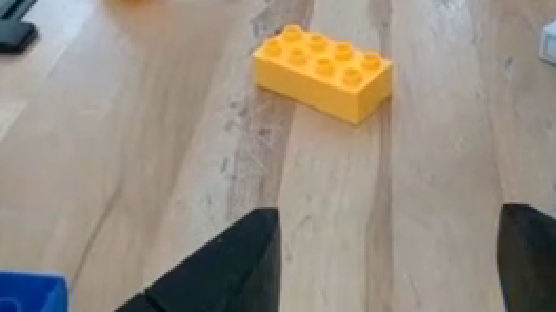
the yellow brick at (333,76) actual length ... 3 in
